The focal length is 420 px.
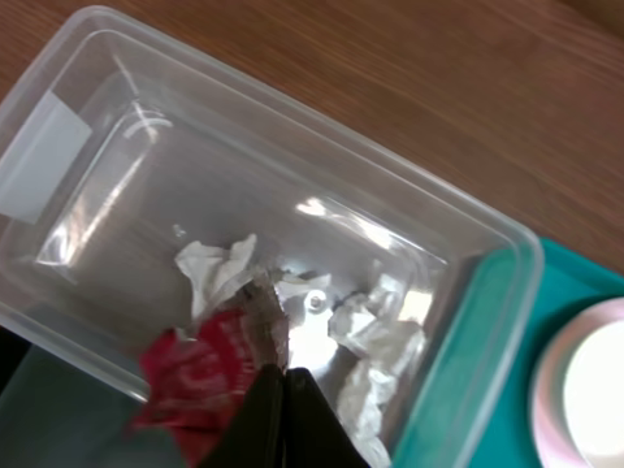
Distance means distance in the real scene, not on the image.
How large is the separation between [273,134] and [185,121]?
0.272ft

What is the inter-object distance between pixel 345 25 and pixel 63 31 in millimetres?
231

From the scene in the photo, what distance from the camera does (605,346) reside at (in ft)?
1.14

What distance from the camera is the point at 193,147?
1.112 feet

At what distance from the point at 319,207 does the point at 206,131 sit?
111 mm

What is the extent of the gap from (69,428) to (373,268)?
10.25 inches

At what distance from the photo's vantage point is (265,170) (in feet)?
1.13

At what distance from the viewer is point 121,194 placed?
1.071ft

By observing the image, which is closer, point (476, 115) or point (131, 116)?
point (131, 116)

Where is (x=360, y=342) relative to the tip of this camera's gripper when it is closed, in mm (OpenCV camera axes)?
(39, 39, 192)

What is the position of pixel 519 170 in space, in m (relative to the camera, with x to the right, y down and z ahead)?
(0.180, -0.055, 0.378)

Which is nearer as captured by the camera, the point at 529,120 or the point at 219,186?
the point at 219,186

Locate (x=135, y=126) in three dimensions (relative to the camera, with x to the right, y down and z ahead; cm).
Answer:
(-14.4, -8.7, 33.5)

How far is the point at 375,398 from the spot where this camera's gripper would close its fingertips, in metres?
0.20

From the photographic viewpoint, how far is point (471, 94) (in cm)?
38.2

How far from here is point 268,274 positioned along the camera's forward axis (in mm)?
325

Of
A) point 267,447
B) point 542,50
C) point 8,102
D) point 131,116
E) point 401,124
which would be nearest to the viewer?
point 267,447

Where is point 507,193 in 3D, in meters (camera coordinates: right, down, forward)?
(0.167, -0.035, 0.373)

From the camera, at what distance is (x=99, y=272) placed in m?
0.32

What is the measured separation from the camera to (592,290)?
36.6cm

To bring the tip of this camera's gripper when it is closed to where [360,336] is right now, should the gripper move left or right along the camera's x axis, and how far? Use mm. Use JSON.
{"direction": "right", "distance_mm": 39}

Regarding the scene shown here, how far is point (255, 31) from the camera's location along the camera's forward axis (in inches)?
14.32

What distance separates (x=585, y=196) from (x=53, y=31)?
478mm

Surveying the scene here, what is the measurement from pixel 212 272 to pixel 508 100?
0.982 feet

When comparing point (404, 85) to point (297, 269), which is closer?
point (297, 269)

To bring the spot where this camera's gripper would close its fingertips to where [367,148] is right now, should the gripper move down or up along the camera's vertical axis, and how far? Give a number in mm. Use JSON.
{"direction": "up", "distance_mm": 85}

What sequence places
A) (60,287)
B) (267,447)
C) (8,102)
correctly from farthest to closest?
(60,287) → (8,102) → (267,447)
